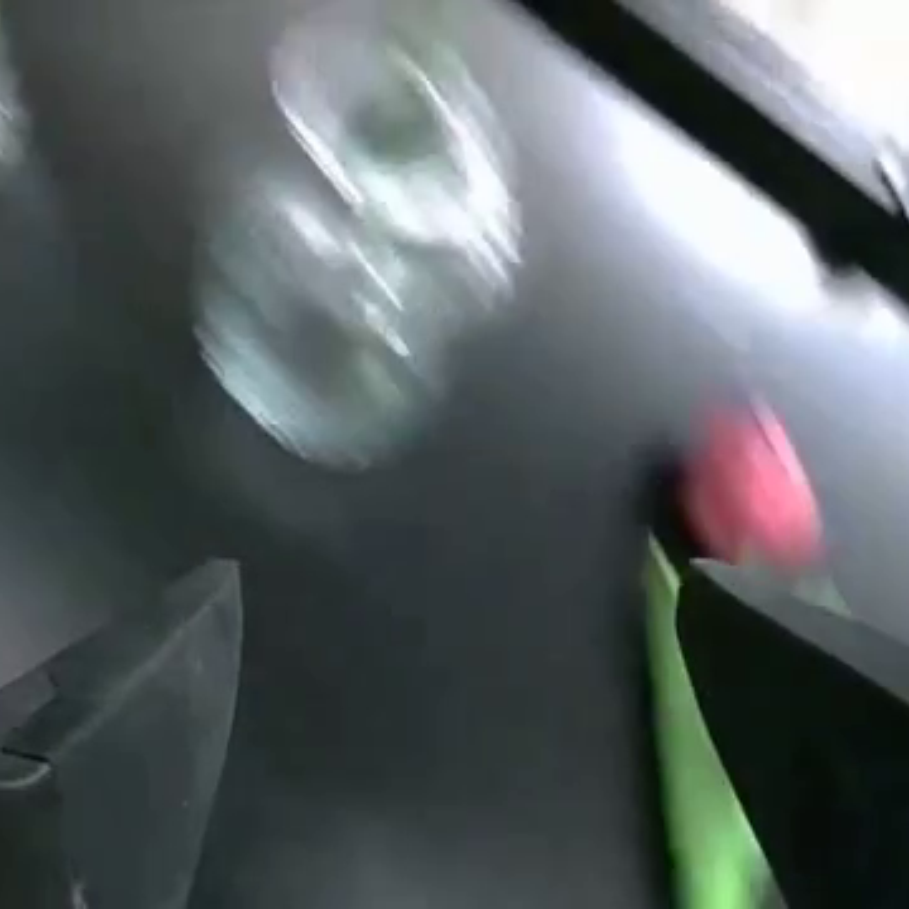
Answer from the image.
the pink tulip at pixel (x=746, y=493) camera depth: 0.230 m
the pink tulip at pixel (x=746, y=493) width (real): 0.036 m
